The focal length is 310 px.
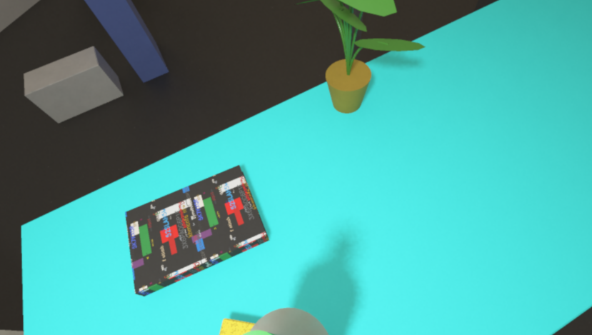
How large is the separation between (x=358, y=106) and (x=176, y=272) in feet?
1.40

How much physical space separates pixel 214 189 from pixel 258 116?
0.19 m

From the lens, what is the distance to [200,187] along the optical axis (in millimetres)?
525

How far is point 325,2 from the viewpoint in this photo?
43.1 cm

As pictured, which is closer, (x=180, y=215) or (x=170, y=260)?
(x=170, y=260)

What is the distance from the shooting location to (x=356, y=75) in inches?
21.72

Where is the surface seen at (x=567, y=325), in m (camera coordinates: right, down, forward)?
(0.958, 0.557, 1.085)

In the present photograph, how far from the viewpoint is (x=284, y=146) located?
0.58 m

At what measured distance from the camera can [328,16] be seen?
2.14m

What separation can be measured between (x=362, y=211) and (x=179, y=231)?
294mm

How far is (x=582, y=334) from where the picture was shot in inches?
42.01

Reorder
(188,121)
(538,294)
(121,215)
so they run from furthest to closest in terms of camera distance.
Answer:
(188,121), (121,215), (538,294)

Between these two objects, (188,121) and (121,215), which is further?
(188,121)

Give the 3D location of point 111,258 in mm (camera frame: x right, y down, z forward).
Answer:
(-303, 150, 504)

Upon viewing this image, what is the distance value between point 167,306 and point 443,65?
67.7 cm

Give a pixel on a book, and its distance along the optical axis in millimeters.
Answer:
[192, 230], 486 millimeters

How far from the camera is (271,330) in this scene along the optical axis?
0.22 meters

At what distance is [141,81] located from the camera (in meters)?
2.01
